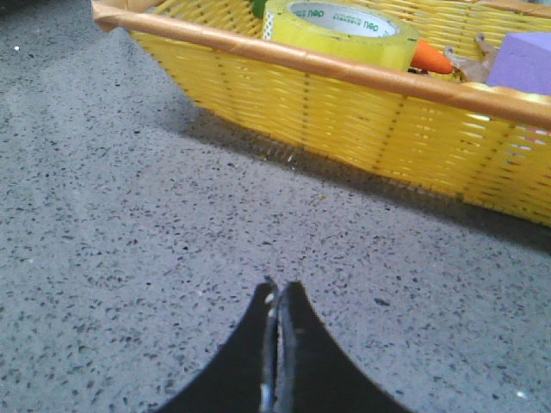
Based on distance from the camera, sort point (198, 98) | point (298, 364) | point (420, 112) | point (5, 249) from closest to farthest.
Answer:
point (298, 364) < point (5, 249) < point (420, 112) < point (198, 98)

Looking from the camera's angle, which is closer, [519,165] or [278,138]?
[519,165]

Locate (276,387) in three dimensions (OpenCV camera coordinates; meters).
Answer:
(0.000, 0.038, 0.084)

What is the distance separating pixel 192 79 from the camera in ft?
0.78

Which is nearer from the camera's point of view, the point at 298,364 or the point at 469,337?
the point at 298,364

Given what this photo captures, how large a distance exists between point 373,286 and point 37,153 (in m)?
0.18

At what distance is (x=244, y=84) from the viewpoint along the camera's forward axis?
0.734 feet

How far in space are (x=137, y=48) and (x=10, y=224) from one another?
214 mm

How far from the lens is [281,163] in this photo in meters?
0.24

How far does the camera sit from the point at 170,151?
0.24m

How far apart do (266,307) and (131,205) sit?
4.83 inches

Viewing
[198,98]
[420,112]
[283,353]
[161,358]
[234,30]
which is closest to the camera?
[283,353]

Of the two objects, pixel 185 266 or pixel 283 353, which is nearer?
pixel 283 353

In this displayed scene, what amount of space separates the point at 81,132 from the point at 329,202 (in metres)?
0.14

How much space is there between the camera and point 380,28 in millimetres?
326

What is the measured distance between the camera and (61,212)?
18.6 cm

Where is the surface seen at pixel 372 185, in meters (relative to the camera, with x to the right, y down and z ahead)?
(0.053, -0.007, 0.240)

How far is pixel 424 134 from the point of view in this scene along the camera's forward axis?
7.86 inches

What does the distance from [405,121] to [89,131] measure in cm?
17.1

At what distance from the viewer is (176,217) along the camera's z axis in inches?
7.70

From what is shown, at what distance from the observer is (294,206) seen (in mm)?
214

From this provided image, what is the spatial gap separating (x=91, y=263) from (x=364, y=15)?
0.28 m

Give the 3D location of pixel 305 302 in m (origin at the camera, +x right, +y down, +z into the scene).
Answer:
(0.006, 0.024, 0.098)
